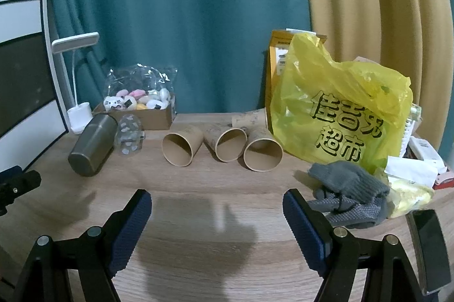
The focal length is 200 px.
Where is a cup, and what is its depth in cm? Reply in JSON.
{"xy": [175, 144], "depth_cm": 43.2}
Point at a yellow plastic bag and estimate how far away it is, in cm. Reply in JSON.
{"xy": [332, 111], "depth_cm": 35.4}
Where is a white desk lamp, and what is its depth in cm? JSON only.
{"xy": [80, 115], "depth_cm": 56.6}
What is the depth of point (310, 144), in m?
0.377
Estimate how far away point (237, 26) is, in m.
0.483
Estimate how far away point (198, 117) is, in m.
0.610
